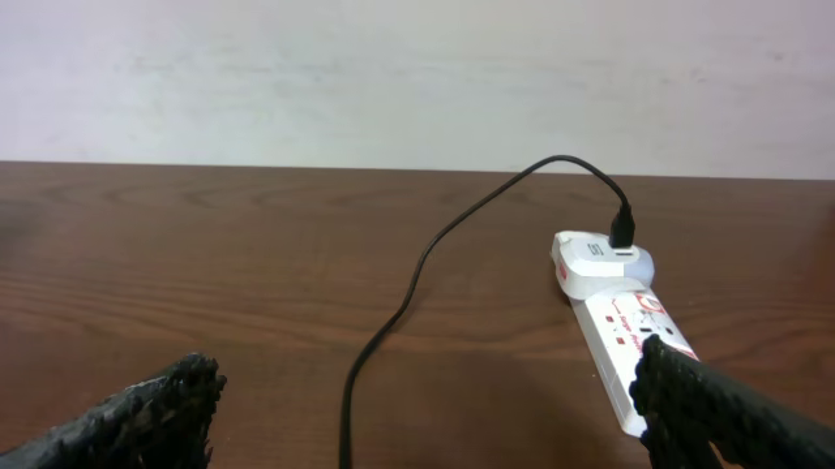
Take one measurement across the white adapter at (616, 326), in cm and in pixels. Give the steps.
Physical size ≈ 6.5 cm
Edge pixels: (586, 340), (662, 307)
Size in pixels = √((662 - 586)² + (340 - 307)²) = 83 px
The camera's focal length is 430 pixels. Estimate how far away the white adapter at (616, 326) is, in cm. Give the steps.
Distance = focal length · physical size / size in pixels = 430 · 6.5 / 83 = 33.7 cm
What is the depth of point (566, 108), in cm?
56.6
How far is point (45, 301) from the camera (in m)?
0.37
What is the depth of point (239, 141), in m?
0.61
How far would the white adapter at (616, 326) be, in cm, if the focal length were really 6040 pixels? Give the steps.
Distance = focal length · physical size / size in pixels = 6040 · 6.5 / 83 = 473.0 cm
